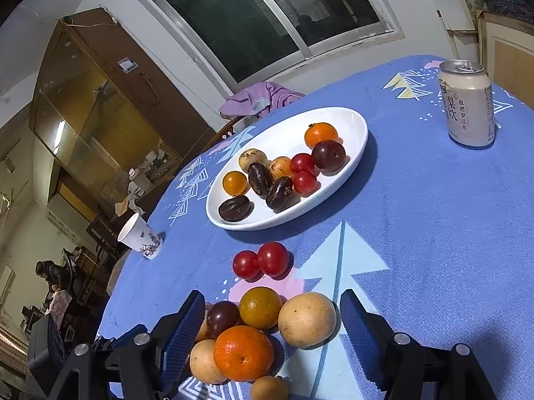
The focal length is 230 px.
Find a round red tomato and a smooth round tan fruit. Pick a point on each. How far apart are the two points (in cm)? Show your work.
Round red tomato: at (272, 255), depth ~ 21.2 cm
Smooth round tan fruit: at (268, 392), depth ~ 13.4 cm
Offset across the image ~ 9.3 cm
Depth offset = 21.2 - 13.4 = 7.8 cm
Total distance = sqrt(offset across the image**2 + depth offset**2) = sqrt(9.3**2 + 7.8**2) = 12.1 cm
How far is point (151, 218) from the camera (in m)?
0.60
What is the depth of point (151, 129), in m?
1.05
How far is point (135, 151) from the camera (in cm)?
132.8
